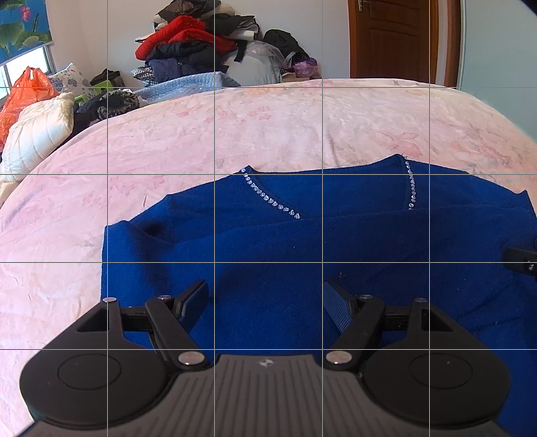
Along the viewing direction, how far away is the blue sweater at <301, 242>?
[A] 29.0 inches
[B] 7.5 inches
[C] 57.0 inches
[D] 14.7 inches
B
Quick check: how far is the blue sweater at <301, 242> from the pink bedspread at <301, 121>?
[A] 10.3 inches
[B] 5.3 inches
A
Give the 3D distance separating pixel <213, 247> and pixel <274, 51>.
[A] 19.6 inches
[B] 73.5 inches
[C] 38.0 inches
B
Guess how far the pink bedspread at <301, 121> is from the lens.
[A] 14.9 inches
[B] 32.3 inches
A
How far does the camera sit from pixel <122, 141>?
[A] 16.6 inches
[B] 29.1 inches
A
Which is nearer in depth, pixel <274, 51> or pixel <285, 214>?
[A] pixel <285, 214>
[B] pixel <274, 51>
A
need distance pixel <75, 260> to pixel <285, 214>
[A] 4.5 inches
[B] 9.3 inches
B
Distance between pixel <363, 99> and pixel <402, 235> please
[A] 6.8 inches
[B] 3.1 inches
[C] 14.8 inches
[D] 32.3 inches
C
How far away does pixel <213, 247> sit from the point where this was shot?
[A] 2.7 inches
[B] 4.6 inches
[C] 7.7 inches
C
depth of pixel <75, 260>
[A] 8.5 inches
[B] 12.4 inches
A
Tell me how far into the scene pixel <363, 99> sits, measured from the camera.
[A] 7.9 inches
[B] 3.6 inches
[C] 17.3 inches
C
